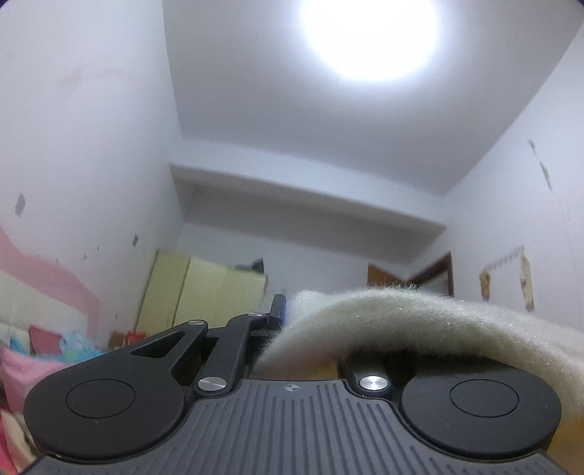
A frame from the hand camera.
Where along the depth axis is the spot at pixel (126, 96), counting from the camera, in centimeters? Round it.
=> 131 cm
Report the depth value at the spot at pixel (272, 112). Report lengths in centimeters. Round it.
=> 206 cm
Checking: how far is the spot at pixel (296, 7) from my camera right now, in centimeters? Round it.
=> 125 cm
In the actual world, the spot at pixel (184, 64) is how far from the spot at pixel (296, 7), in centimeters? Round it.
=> 98 cm
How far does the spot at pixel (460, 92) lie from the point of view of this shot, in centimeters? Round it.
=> 151 cm
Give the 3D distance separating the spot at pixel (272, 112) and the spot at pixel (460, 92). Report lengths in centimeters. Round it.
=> 150 cm
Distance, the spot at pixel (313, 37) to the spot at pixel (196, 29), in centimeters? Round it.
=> 83 cm
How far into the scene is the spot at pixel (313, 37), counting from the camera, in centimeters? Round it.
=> 143 cm
